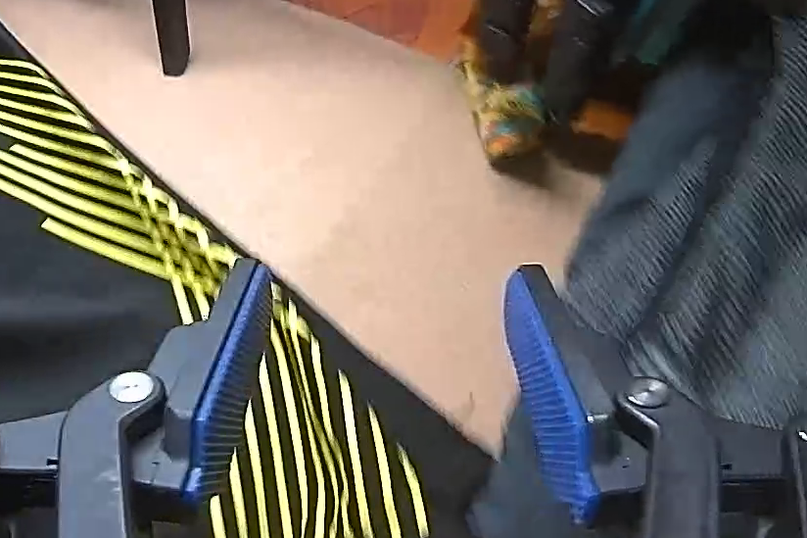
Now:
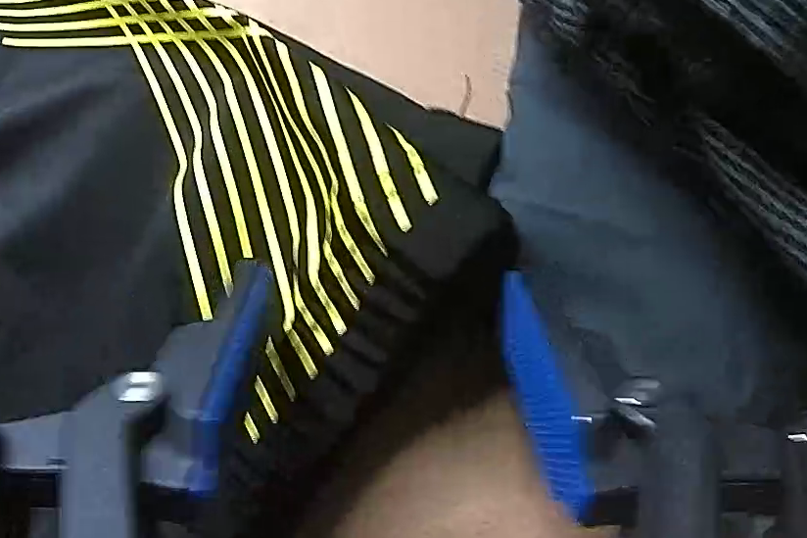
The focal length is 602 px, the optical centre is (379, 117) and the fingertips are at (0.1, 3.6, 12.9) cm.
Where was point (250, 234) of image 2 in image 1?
[267, 507]
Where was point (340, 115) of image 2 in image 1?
[358, 429]
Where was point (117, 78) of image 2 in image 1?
[150, 321]
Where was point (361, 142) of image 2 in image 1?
[373, 463]
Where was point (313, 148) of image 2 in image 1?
[332, 453]
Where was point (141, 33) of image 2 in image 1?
[182, 271]
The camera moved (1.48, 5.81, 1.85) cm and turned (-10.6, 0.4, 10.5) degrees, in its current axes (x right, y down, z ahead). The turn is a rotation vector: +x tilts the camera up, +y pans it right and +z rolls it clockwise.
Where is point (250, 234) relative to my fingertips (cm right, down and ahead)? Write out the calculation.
Match in image 1: (267, 507)
Lens distortion: too large to triangulate
Depth ≈ 13.7 cm
Right of the camera = (x − centre x) × depth / focal length = (250 − 379) × 13.7 / 602 = -2.9 cm
Down from the camera = (y − centre y) × depth / focal length = (234 − 117) × 13.7 / 602 = 2.7 cm
Offset = (right, down, depth) − fingertips = (-2.9, 2.7, 13.7) − (0.1, 3.6, 12.9) = (-3.0, -0.9, 0.8) cm
Would closing now pinch that exact spot? maybe
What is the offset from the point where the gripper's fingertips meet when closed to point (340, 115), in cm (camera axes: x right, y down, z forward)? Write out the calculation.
Match in image 1: (358, 429)
Lens distortion: too large to triangulate
Depth ≈ 14.7 cm
Right of the camera = (x − centre x) × depth / focal length = (340 − 379) × 14.7 / 602 = -1.0 cm
Down from the camera = (y − centre y) × depth / focal length = (115 − 117) × 14.7 / 602 = 0.0 cm
Offset = (right, down, depth) − fingertips = (-1.0, 0.0, 14.7) − (0.1, 3.6, 12.9) = (-1.1, -3.6, 1.8) cm
Would closing now pinch that exact spot? no
